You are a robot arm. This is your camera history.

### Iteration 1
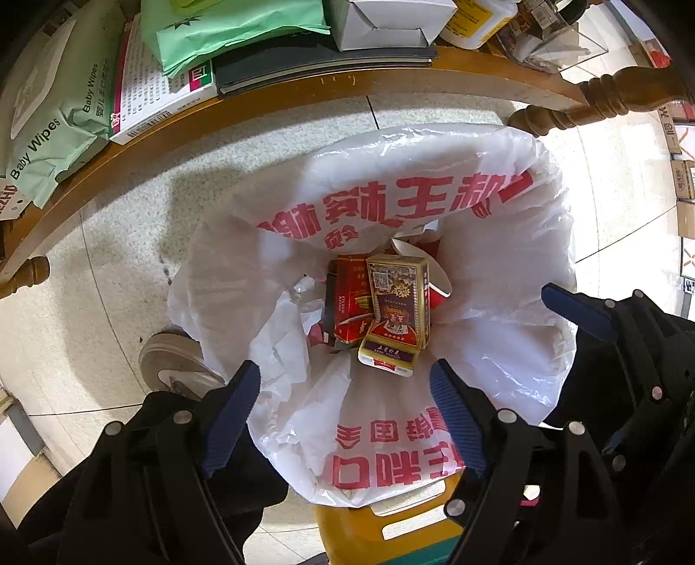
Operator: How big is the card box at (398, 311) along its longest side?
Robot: 11.1 cm

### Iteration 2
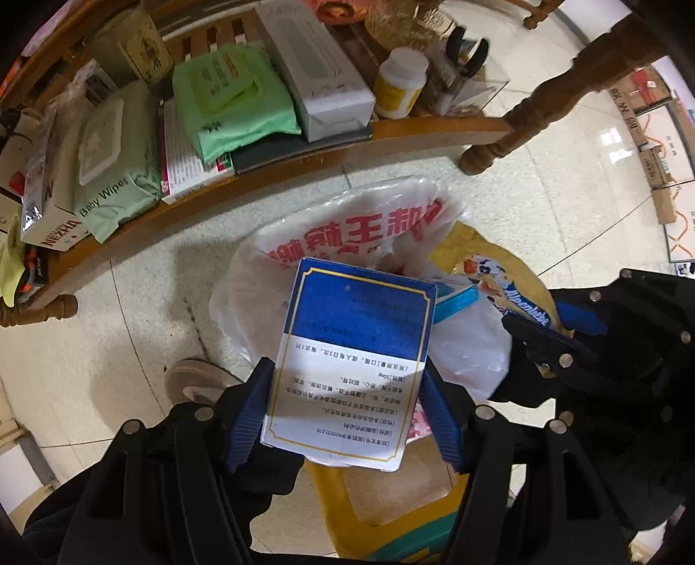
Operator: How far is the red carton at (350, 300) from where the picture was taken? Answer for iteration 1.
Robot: 26.4 cm
